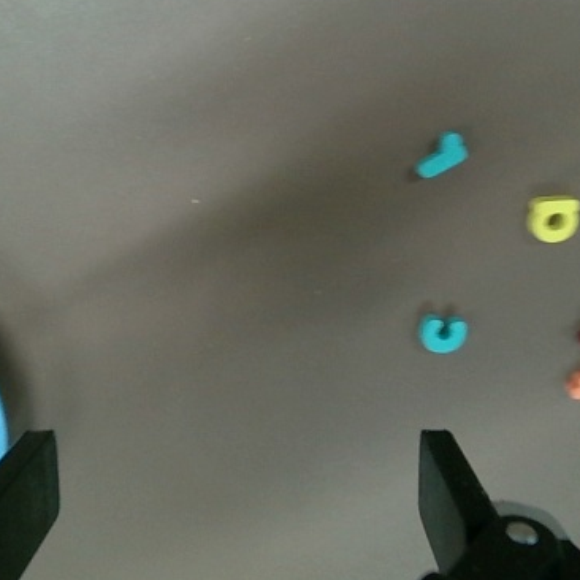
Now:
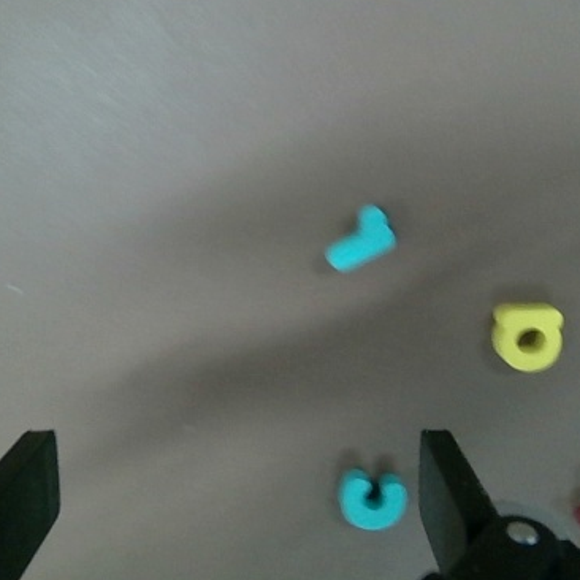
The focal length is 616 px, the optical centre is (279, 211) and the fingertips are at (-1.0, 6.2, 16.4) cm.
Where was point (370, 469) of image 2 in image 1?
[440, 313]
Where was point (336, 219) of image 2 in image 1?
[424, 142]
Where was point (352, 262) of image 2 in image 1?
[435, 171]
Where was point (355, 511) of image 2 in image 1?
[431, 341]
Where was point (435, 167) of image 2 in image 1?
[495, 101]
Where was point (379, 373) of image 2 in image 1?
[448, 247]
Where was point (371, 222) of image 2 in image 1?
[450, 144]
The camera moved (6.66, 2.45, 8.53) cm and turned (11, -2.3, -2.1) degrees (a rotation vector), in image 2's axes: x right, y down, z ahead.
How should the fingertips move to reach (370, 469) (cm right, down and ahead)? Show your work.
Match in image 1: (440, 313)
Lens distortion: small
Corrected for the turn = (440, 313) rotated by (-11, 2.3, 2.1) degrees = (470, 449)
Shift in x = 470 − 370 = 100 px
Pixels from centre = 470 − 279 = 191 px
Depth = (focal length × move right − pixels from centre × move ahead) ÷ shift = (616 × 6.66 − 191 × 8.53) ÷ 100 = (4102.56 − 1629.23) ÷ 100 = 2473.33 ÷ 100 = 24.7 cm
Right of the camera = (x − centre x) × depth ÷ focal length = (370 − 279) × 24.7 ÷ 616 = 3.6 cm
Down from the camera = (y − centre y) × depth ÷ focal length = (469 − 211) × 24.7 ÷ 616 = 10.3 cm
Offset = (right, down, depth) − fingertips = (3.6, 10.3, 24.7) − (-1.0, 6.2, 16.4) = (4.6, 4.1, 8.3) cm
Would the fingertips close on that exact spot? no
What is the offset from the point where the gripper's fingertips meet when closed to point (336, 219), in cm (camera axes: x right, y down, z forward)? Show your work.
Match in image 1: (424, 142)
Lens distortion: small
Corrected for the turn = (424, 142) rotated by (-11, 2.3, 2.1) degrees = (450, 266)
Shift in x = 450 − 336 = 114 px
Pixels from centre = 450 − 279 = 171 px
Depth = (focal length × move right − pixels from centre × move ahead) ÷ shift = (616 × 6.66 − 171 × 8.53) ÷ 114 = (4102.56 − 1458.63) ÷ 114 = 2643.93 ÷ 114 = 23.2 cm
Right of the camera = (x − centre x) × depth ÷ focal length = (336 − 279) × 23.2 ÷ 616 = 2.1 cm
Down from the camera = (y − centre y) × depth ÷ focal length = (219 − 211) × 23.2 ÷ 616 = 0.3 cm
Offset = (right, down, depth) − fingertips = (2.1, 0.3, 23.2) − (-1.0, 6.2, 16.4) = (3.1, -5.9, 6.8) cm
Would the fingertips close on that exact spot? no
